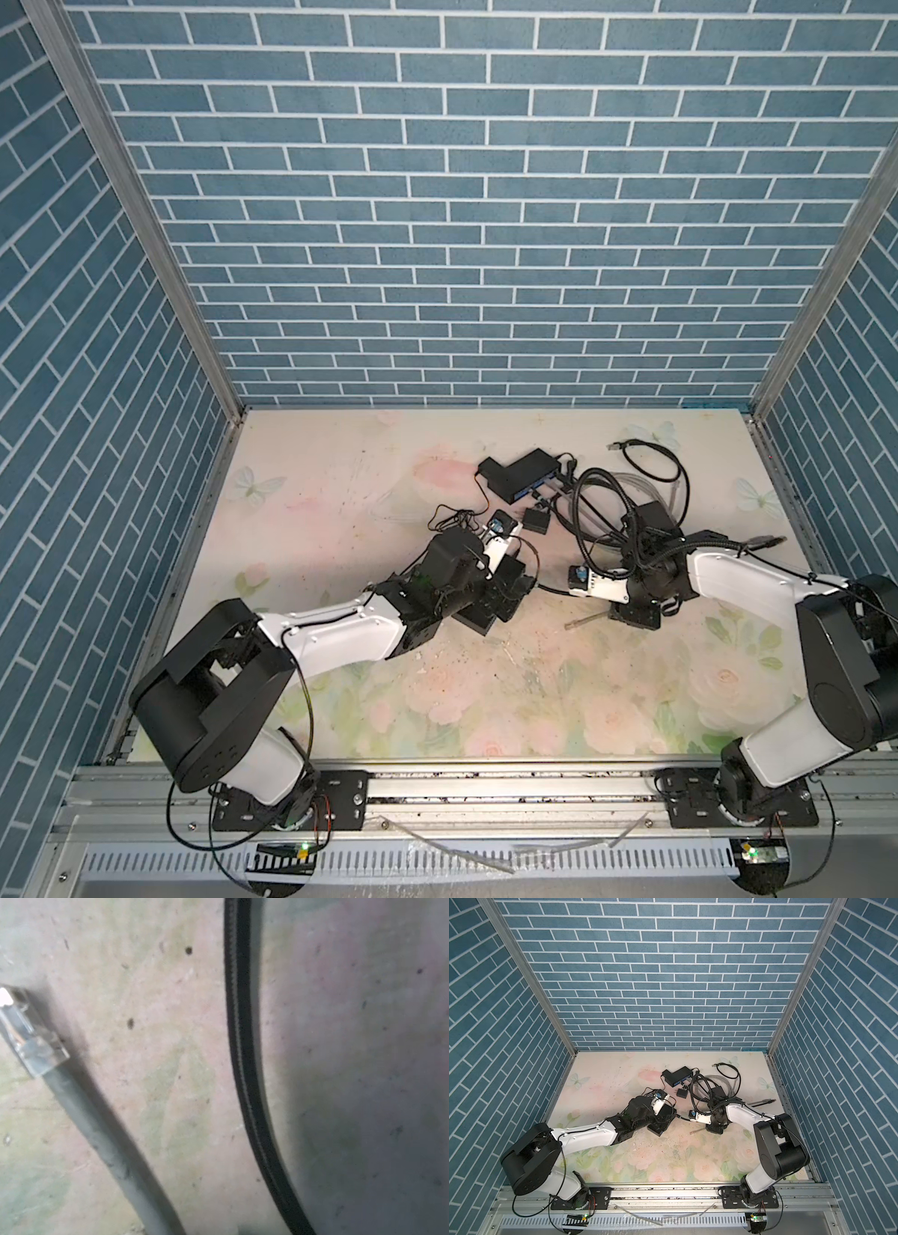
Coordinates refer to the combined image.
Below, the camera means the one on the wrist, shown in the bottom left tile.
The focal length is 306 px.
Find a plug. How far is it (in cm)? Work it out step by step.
Location: (23, 1029)
Edges: (5, 1040), (40, 1016)
Apparent span = √((40 - 5)² + (1040 - 1016)²) = 42 px
Physical span ≈ 1.1 cm
Distance = focal length · physical span / apparent span = 306 · 1.1 / 42 = 8.0 cm
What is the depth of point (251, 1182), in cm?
10.0
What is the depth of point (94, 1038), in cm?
8.7
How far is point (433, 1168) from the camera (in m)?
0.106
